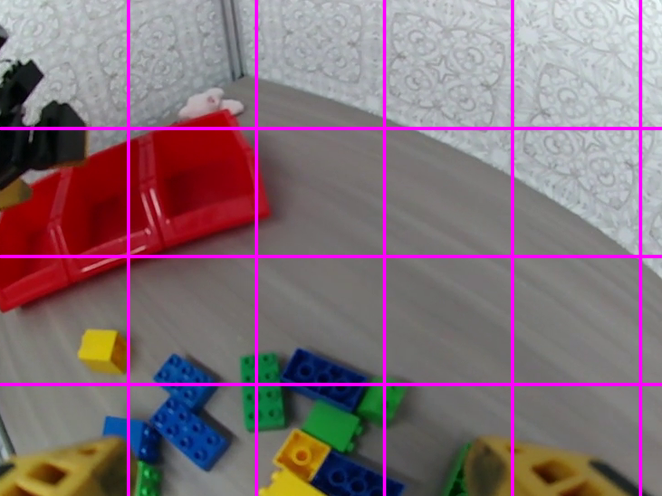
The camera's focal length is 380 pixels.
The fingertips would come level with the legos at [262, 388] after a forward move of 16.5 centimetres.
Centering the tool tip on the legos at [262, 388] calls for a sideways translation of 3.8 centimetres left.
